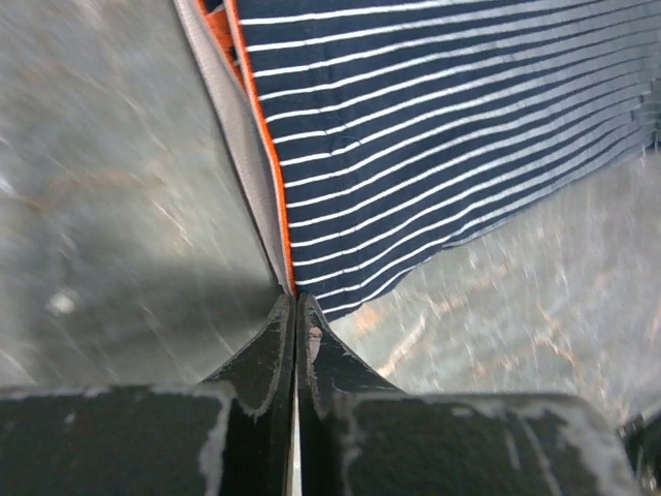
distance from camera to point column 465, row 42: 178 mm.
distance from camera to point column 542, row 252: 244 mm.
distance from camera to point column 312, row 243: 151 mm.
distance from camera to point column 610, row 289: 299 mm.
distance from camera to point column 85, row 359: 116 mm.
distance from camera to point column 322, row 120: 145 mm.
